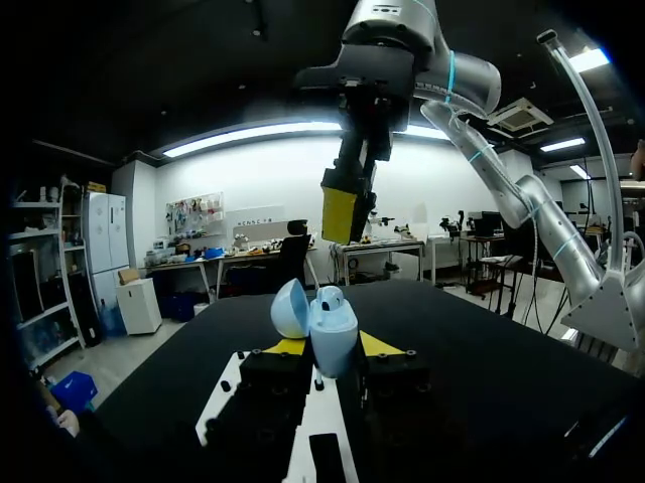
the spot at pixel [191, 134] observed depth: 2.4 m
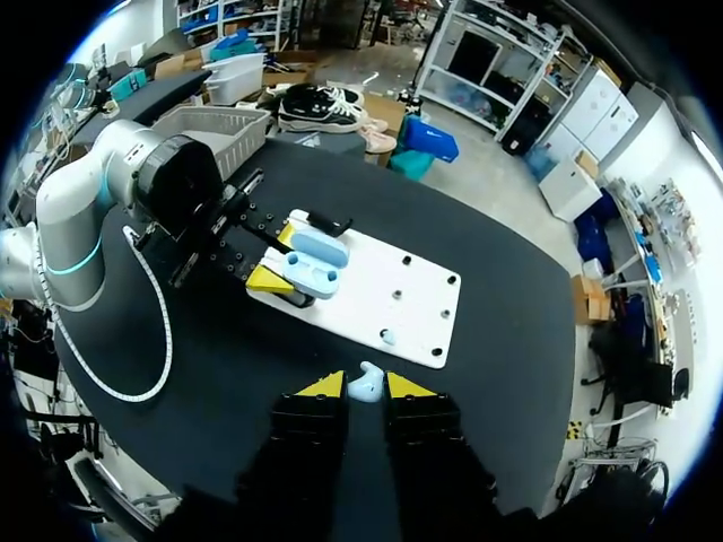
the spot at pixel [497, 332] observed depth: 0.4 m
